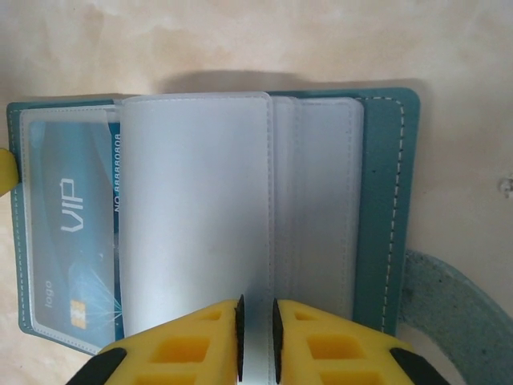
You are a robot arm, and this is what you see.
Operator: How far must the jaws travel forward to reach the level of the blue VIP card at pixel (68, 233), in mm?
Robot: 36 mm ahead.
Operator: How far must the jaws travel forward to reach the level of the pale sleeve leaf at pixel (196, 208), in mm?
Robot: 14 mm ahead.
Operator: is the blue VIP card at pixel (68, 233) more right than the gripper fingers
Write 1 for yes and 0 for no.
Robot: 0
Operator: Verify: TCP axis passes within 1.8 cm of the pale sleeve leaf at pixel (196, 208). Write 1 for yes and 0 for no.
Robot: 0
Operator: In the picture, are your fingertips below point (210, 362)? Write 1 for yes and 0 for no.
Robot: 0.
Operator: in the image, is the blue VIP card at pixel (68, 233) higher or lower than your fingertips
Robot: In the image, the blue VIP card at pixel (68, 233) appears higher than the fingertips.
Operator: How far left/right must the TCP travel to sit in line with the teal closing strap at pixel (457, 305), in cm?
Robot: Around 5.2 cm to the right.
